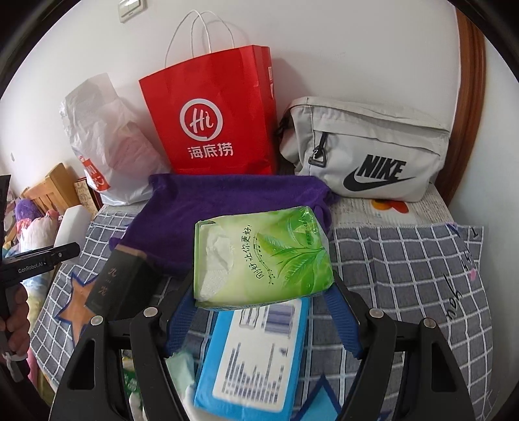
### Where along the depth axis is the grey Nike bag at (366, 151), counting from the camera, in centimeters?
28.6 centimeters from the camera.

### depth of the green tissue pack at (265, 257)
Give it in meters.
Looks like 0.101 meters.

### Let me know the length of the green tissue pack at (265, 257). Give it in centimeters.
That's around 7.3 centimeters.

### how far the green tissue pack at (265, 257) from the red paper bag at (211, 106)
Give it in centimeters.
Approximately 29.5 centimeters.

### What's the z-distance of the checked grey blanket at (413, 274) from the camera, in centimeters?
Estimated at 23.2 centimeters.

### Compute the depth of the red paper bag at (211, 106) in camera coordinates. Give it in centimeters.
The depth is 28.8 centimeters.

